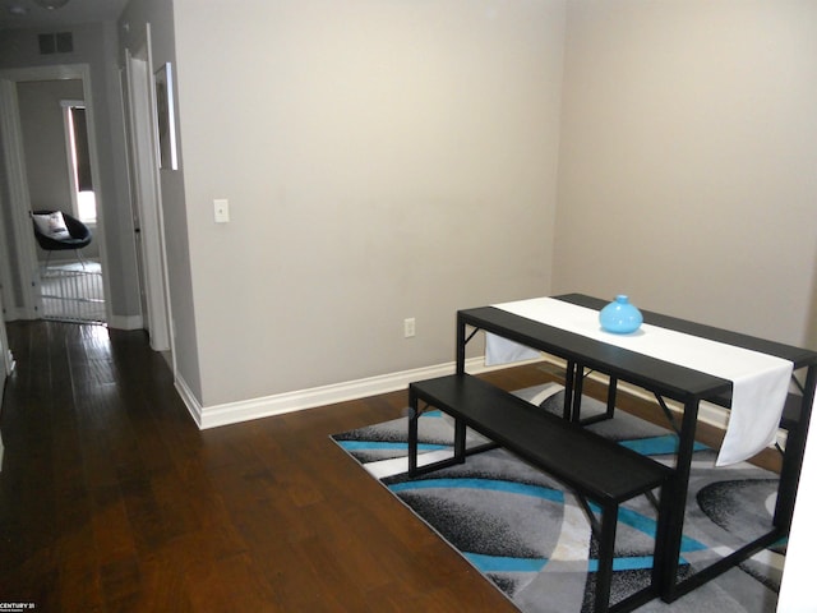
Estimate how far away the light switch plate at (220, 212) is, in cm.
304.1
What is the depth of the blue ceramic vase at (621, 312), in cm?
240.8
